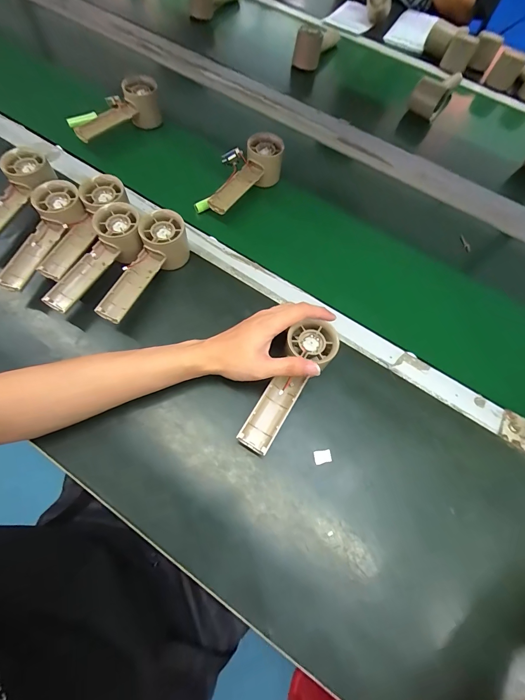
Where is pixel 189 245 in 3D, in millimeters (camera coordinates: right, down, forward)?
(-106, -148, 440)

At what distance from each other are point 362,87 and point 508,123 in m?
0.443

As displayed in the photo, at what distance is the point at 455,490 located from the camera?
1.105 feet

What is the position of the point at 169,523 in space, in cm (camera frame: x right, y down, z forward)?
(-9.5, 17.5, 30.9)

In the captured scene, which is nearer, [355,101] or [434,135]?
[434,135]

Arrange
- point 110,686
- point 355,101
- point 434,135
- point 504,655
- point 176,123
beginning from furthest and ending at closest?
point 355,101 > point 434,135 > point 176,123 > point 110,686 > point 504,655

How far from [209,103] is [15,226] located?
434mm

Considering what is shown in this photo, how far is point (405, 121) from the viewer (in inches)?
26.15

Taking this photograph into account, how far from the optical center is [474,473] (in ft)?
1.137

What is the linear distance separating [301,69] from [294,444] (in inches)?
30.95

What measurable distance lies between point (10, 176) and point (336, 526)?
1.949ft

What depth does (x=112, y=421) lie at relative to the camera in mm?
336

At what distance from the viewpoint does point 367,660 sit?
0.275 metres

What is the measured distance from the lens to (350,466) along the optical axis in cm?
33.9

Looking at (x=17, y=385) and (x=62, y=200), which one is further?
(x=62, y=200)

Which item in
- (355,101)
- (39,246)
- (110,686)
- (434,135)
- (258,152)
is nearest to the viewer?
(110,686)

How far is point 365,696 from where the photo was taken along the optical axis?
0.265m

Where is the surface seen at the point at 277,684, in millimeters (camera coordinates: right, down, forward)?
(39, 909, 838)

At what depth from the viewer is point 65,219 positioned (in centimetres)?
40.9

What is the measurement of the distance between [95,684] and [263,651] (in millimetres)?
821

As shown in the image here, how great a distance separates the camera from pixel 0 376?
0.969 ft

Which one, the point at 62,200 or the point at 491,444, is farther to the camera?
the point at 62,200

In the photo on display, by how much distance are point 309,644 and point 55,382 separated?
0.337 meters
